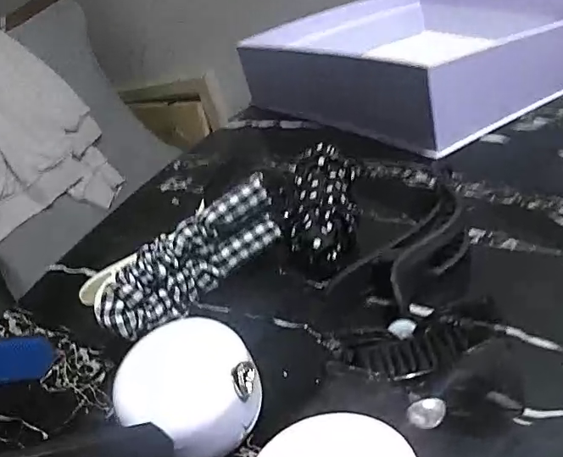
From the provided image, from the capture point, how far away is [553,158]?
0.899ft

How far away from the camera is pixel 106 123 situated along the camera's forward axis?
3.346ft

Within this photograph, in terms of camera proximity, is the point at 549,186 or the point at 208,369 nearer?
the point at 208,369

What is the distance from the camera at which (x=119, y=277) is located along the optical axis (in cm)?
22.9

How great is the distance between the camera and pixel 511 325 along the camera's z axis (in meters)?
0.182

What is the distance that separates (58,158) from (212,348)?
2.880ft

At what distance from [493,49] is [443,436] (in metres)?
0.239

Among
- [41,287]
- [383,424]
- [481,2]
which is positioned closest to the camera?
[383,424]

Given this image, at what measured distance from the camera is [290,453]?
0.139m

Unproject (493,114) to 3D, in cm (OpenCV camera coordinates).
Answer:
(13.2, -8.0, 31.5)

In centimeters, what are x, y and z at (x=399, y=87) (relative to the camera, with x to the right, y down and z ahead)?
(6.6, -8.6, 29.9)

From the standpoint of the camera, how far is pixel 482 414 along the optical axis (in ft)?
0.507

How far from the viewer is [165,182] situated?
0.384 meters

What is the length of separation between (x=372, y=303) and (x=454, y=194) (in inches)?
2.45

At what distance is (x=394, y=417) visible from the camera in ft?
0.479

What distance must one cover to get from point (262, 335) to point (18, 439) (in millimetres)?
130

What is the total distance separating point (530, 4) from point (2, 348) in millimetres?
478

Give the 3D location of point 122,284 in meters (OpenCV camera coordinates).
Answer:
(-0.071, 0.022, 0.226)

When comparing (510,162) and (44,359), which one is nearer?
(44,359)

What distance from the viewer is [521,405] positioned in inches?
5.98

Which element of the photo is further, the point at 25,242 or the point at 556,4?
the point at 25,242

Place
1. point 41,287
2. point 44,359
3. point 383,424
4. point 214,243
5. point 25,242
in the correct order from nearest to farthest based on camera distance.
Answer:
1. point 383,424
2. point 44,359
3. point 214,243
4. point 41,287
5. point 25,242
